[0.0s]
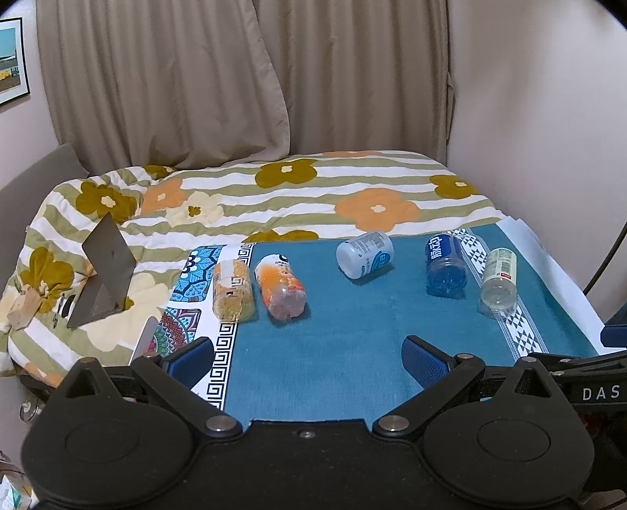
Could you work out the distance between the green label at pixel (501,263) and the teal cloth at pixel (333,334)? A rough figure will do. It's about 28 cm.
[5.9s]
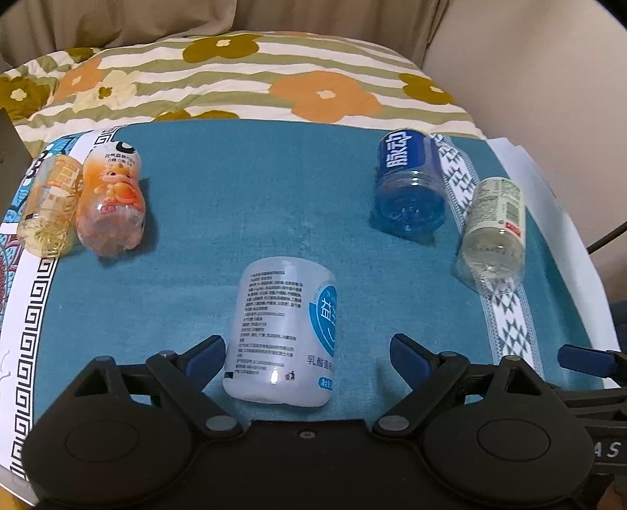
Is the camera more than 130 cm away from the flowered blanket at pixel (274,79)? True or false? False
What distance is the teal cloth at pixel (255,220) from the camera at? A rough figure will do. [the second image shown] Roughly 24 cm from the viewpoint.
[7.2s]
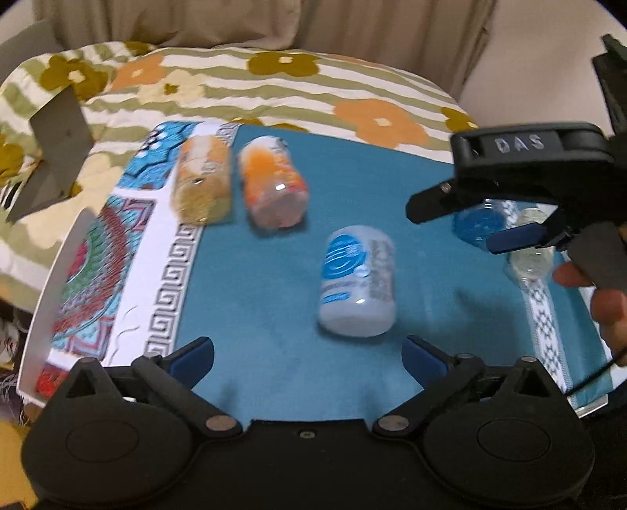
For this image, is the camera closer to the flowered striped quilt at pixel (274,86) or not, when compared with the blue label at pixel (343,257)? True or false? False
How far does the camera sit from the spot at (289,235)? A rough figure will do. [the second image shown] Its depth is about 24 cm.
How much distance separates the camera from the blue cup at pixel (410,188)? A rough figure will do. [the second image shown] Its depth is about 21 cm.
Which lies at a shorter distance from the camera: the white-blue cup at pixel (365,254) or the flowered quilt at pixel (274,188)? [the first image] The white-blue cup, I think.
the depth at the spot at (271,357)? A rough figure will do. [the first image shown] Approximately 37 cm.
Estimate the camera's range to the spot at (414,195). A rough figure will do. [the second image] Somewhere near 22 cm.
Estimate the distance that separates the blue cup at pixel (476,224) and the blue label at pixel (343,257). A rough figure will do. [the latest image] roughly 20 cm
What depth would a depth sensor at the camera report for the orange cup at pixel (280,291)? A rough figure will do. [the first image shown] I'd say 39 cm.
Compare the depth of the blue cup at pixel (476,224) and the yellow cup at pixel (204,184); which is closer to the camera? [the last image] Pretty sure it's the yellow cup.
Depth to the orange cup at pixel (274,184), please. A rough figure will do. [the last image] Roughly 25 cm.
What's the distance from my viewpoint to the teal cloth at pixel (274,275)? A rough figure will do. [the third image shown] Roughly 27 cm from the viewpoint.
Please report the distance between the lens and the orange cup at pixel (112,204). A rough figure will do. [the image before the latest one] 17 cm, roughly.
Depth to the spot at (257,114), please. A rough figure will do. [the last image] 72 cm from the camera.
